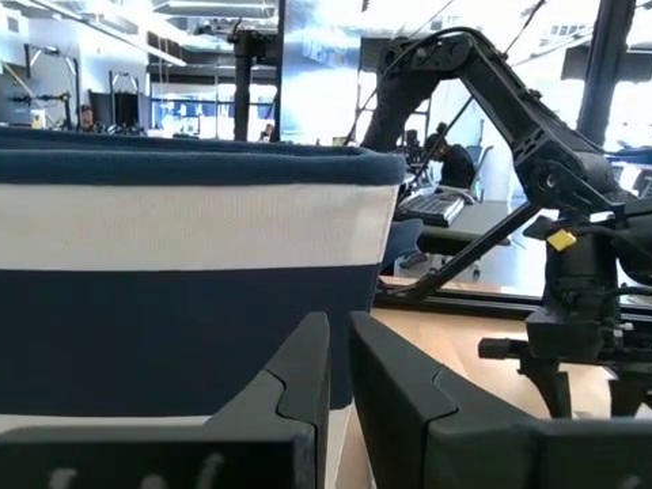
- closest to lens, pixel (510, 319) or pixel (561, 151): pixel (561, 151)
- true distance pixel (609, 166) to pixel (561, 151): 0.051 metres
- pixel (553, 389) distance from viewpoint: 0.429 metres
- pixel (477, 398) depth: 0.065 metres
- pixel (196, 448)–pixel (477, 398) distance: 0.045 metres
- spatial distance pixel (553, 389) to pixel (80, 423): 0.417 metres
